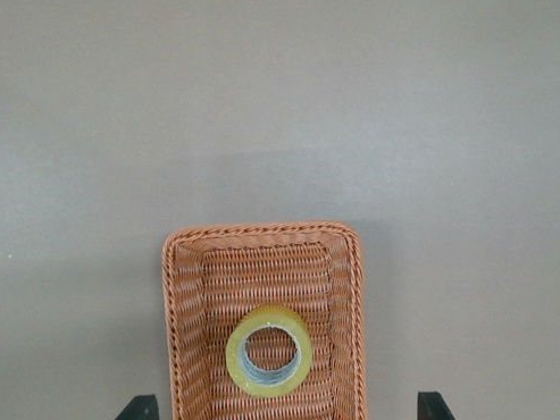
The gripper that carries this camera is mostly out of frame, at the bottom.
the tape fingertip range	43.3 centimetres
